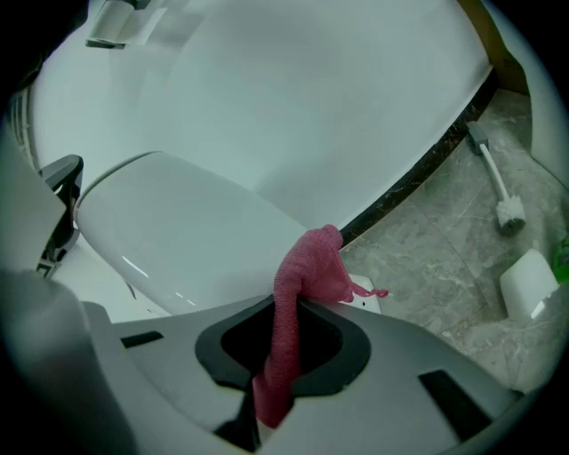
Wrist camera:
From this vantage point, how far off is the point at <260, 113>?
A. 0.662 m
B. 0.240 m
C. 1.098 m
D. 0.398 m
B
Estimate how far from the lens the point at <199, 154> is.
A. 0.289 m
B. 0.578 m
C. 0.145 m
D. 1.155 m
A
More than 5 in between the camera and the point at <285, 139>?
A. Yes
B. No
A
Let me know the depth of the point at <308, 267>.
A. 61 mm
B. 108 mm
B
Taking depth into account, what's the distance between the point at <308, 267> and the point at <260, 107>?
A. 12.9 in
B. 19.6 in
A
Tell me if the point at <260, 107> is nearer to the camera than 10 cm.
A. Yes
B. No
B
